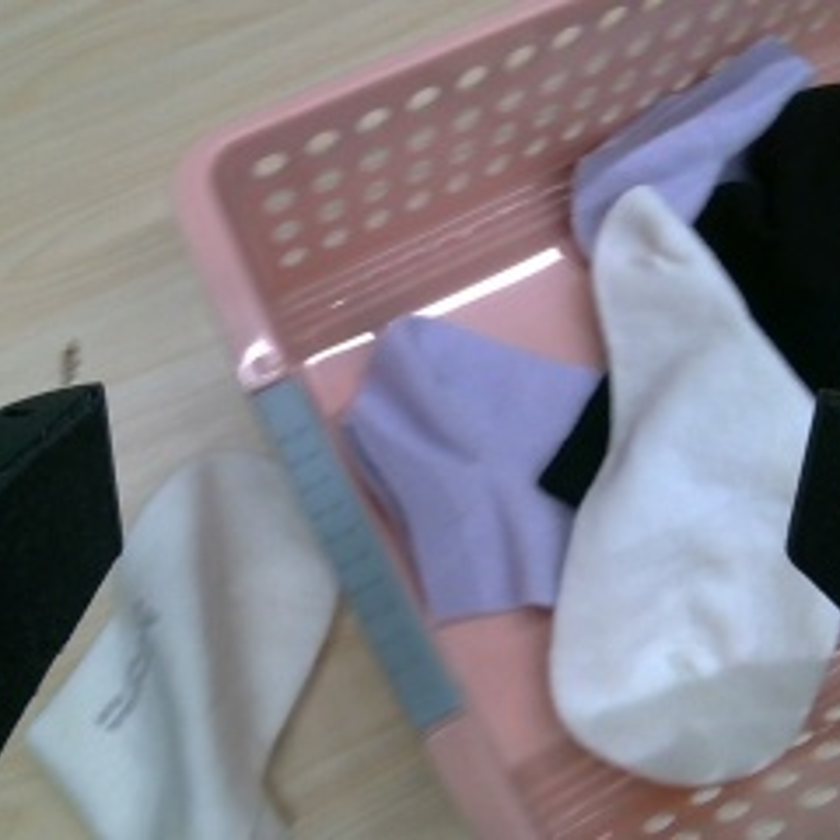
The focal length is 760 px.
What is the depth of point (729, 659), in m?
0.219
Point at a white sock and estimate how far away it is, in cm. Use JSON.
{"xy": [694, 635], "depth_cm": 22.2}
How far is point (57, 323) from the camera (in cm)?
26.0
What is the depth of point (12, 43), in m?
0.291
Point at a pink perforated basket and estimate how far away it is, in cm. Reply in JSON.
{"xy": [372, 201], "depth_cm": 23.5}
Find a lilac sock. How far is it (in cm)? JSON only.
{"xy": [467, 404], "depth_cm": 24.7}
